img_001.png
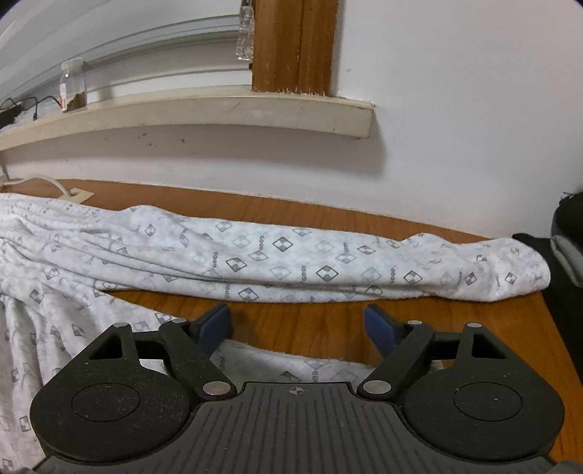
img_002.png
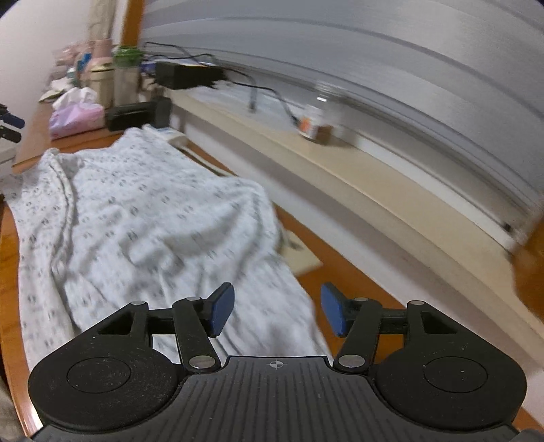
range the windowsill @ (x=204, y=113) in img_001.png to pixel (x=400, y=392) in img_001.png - 24.4 cm.
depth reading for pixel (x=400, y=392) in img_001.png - 5.5 cm.
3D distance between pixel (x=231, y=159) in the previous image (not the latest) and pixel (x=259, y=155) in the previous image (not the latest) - 3.2 cm.
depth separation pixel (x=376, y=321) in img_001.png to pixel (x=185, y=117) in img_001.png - 9.9 cm.
